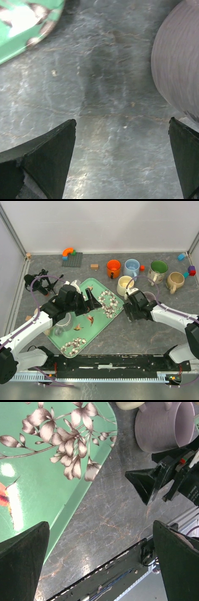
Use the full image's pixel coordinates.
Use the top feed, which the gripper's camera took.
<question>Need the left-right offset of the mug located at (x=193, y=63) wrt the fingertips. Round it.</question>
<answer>right by 4 centimeters</answer>
